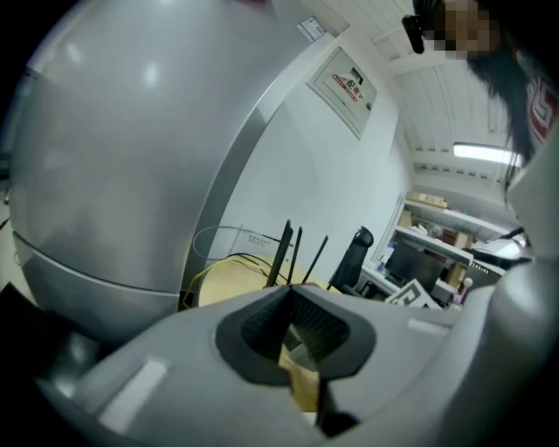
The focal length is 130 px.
please estimate depth for the spot at pixel x=338, y=277 -> Looks like 1012 mm.
From this vantage point, how far off is the spot at pixel x=173, y=133? -> That's 143 mm.
At what distance from the camera does the spot at pixel x=342, y=108 appear? -> Depth: 568 mm.
Tell me which of the spot at pixel x=336, y=241 and the spot at pixel x=291, y=191 is more distant from the lens. -> My answer is the spot at pixel x=336, y=241.
Give me the range from the camera to the spot at pixel x=226, y=182. -> About 652 mm.
How far away from the viewer does the spot at pixel x=221, y=275 sit? -> The camera is 332 mm from the spot at pixel x=221, y=275.
